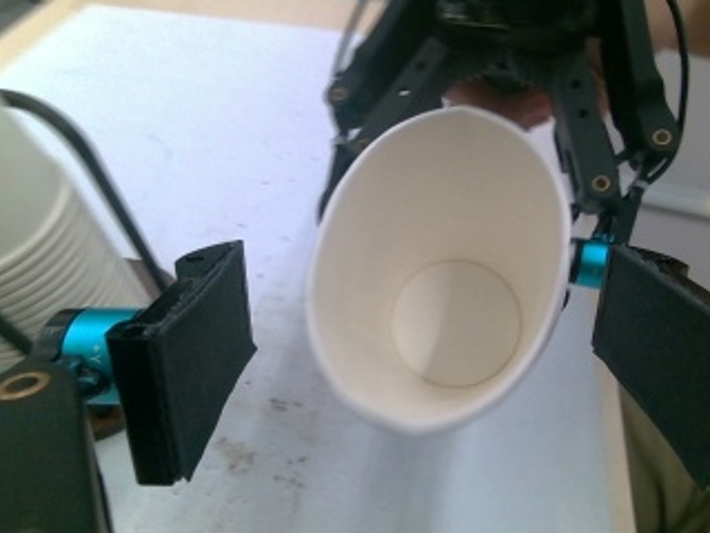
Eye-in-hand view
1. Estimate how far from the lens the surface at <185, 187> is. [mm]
346
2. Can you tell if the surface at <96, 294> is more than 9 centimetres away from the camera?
yes
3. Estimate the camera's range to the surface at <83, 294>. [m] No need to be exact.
0.21
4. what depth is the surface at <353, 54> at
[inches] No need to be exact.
6
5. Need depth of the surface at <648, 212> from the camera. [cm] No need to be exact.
110
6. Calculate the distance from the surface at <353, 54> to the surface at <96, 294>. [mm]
149
